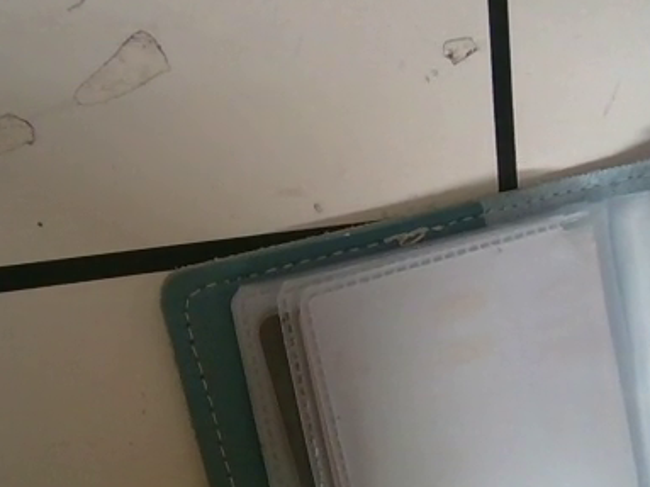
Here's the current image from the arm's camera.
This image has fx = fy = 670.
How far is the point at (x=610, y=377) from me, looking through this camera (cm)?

12.2 cm, roughly.

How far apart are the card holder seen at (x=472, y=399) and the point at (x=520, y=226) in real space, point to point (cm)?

3.1 cm

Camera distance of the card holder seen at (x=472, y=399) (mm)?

It's about 116 mm away.

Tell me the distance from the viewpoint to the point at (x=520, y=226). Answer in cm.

The camera is 11.8 cm from the point at (x=520, y=226).

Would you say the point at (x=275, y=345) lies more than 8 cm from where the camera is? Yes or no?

yes

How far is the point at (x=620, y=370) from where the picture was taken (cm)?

That's 12.4 cm.

